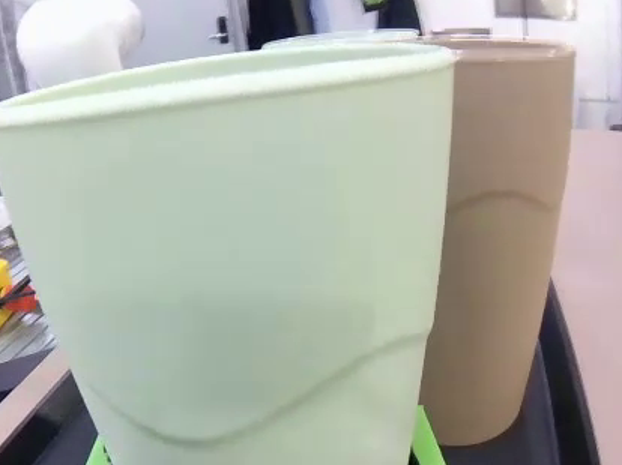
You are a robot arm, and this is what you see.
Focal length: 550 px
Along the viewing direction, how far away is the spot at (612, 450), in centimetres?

20.3 centimetres

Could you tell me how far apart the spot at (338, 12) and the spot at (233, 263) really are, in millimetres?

3814 millimetres

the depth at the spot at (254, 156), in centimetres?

5.9 centimetres

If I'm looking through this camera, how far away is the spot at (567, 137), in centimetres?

16.7 centimetres

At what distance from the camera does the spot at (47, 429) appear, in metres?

0.238 metres

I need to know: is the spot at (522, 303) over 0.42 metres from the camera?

No

